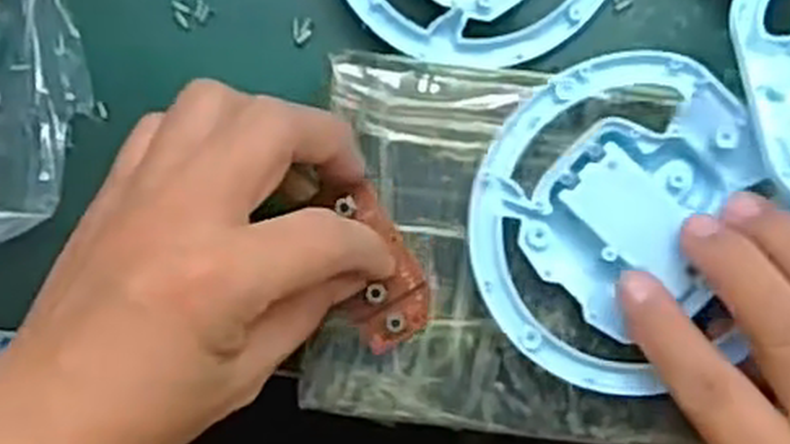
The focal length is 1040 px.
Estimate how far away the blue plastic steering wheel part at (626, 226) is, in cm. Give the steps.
Edge pixels: (689, 58), (533, 364)
Actual size ≈ 11.2 cm
Apparent size = √((689 - 533)² + (364 - 58)²) = 343 px
Depth = focal length · actual size / apparent size = 1040 · 11.2 / 343 = 34.0 cm
